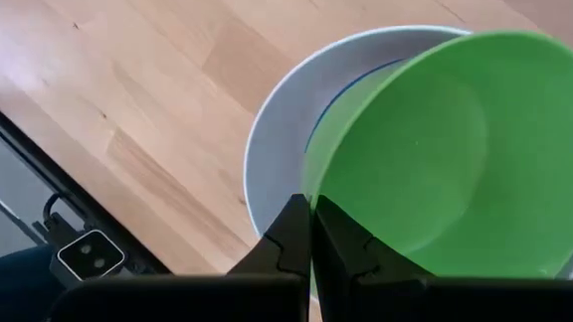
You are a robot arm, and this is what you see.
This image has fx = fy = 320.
I want the one farther from the camera, the point at (365, 218) or the point at (186, 10).
Probably the point at (186, 10).
Please tell me the depth of the point at (460, 2) as seen from the camera.
It's about 17.4 cm away.
I want to know how far the point at (147, 13) is from the point at (460, 2).
About 21.0 cm apart.
Is the gap between the camera and the point at (488, 63) smaller than 16 cm? (Y/N)
Y
Range to the point at (147, 13)?
It's about 23.8 cm away.
